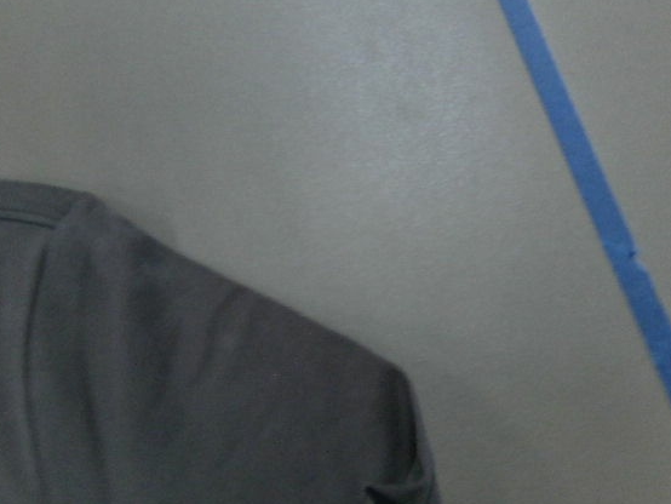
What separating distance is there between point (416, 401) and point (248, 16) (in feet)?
0.53

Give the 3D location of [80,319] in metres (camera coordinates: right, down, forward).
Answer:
(-0.092, 0.024, 0.201)

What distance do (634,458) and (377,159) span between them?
128 millimetres

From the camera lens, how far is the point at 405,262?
196mm

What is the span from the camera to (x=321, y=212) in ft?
0.67

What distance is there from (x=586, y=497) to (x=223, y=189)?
158 millimetres

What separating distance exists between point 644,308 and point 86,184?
0.20 m

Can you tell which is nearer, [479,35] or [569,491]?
[569,491]

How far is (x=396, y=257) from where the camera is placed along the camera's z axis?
7.73 inches

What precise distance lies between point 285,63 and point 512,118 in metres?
0.09

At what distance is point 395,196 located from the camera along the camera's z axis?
0.661ft

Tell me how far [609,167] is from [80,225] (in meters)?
0.19

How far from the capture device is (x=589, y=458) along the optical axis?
0.18 m

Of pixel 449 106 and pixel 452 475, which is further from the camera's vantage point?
pixel 449 106

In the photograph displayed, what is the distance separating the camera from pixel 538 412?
0.18 meters

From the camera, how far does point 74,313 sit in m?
0.20

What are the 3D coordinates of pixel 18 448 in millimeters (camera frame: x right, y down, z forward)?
(-110, 68, 192)

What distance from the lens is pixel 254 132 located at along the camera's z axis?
0.21 m

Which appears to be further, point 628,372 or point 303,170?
point 303,170

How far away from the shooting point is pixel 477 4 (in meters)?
0.22

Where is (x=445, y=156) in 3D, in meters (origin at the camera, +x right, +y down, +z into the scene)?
(0.040, -0.034, 0.203)
